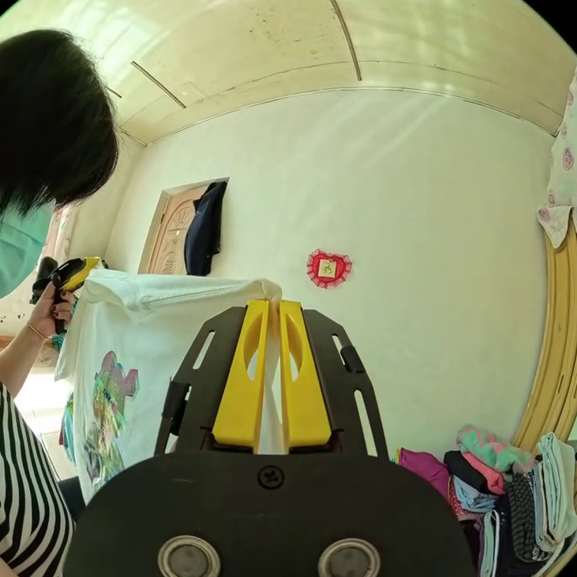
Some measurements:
<question>Estimate depth: pixel (235,263). (Unit: feet) Return JSON.</question>
<answer>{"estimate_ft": 5.5}</answer>
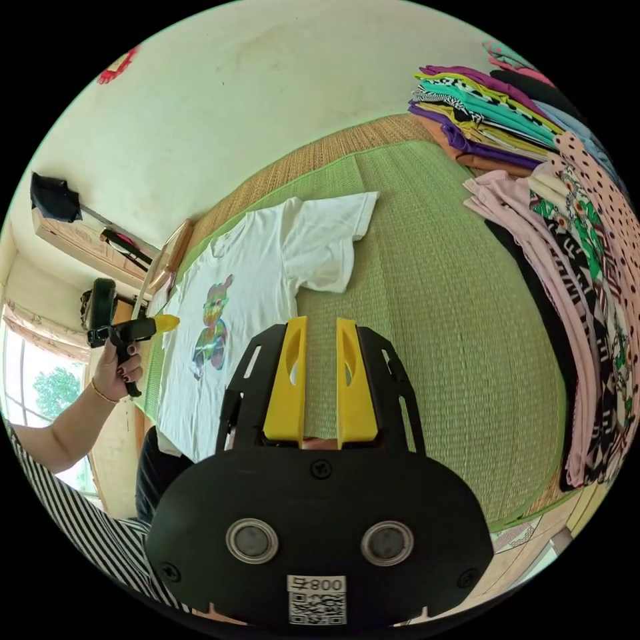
<question>Estimate depth: pixel (311,313). (Unit: feet) Return JSON.</question>
<answer>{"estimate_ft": 0.9}</answer>
